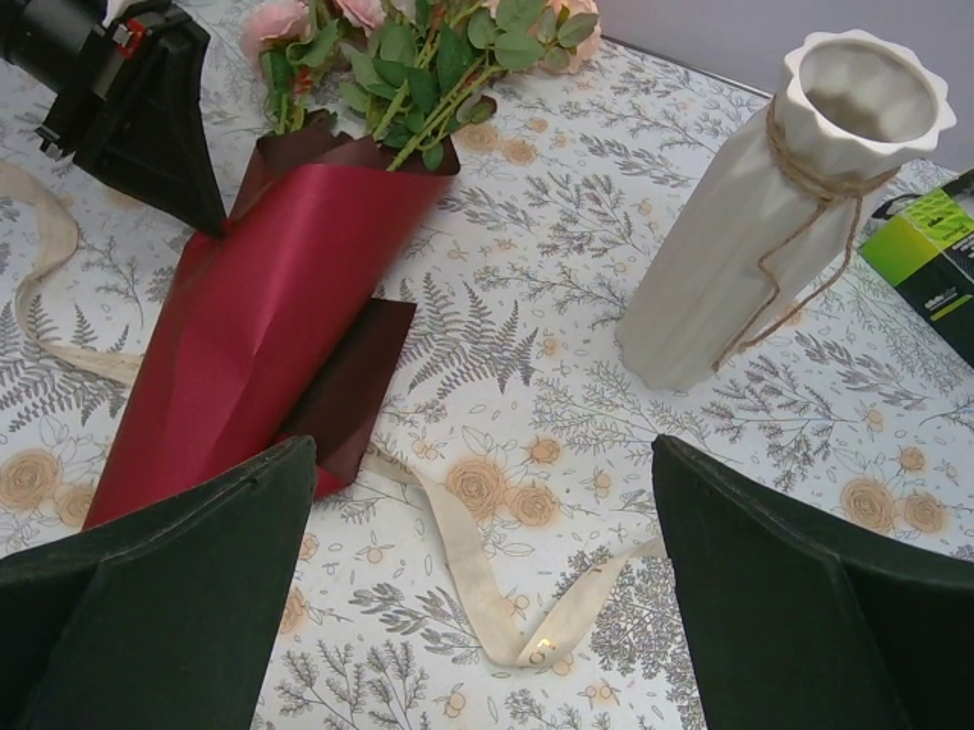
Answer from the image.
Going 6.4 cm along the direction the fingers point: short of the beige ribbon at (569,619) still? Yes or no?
no
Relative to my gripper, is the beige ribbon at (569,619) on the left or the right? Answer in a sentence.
To reach the beige ribbon at (569,619), the hand has to go right.
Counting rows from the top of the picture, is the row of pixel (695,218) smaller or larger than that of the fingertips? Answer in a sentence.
The row number is smaller for pixel (695,218).
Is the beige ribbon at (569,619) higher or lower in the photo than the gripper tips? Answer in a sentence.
In the photo, the beige ribbon at (569,619) appears lower than the gripper tips.
